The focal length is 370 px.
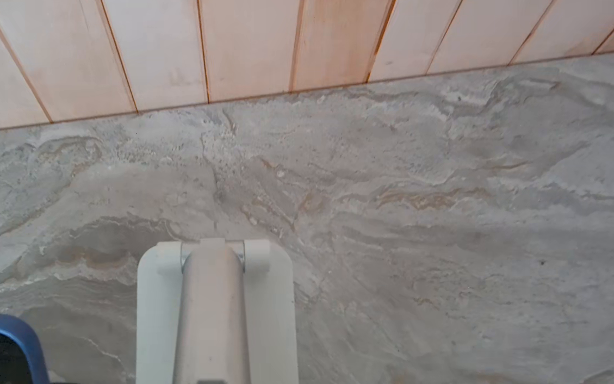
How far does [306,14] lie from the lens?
0.283m

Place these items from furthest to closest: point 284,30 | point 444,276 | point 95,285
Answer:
point 284,30 → point 444,276 → point 95,285

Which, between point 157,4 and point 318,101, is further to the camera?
point 318,101

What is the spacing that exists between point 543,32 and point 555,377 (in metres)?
0.248

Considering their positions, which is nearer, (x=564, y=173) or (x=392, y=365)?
(x=392, y=365)

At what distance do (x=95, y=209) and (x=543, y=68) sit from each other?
0.363 m

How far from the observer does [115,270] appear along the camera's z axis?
0.715 feet

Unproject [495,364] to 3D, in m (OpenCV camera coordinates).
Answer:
(0.102, 0.092, 0.233)

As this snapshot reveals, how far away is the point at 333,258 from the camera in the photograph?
24.9cm

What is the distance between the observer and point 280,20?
0.920 feet

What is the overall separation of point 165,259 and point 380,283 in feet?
0.493

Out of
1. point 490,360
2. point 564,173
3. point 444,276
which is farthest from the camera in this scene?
point 564,173

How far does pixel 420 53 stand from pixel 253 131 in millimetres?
149

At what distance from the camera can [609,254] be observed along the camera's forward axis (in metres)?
0.280

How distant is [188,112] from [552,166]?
0.863 ft

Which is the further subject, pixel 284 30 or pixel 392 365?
pixel 284 30

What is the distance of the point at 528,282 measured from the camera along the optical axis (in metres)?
0.262

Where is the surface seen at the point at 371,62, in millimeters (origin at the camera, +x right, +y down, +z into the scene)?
(47, -97, 333)

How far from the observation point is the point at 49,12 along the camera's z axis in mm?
222

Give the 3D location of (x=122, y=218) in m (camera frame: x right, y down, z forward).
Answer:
(-0.131, 0.017, 0.237)

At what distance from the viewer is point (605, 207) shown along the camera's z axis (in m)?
0.298

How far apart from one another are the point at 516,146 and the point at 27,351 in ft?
1.074

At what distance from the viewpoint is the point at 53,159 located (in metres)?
0.252
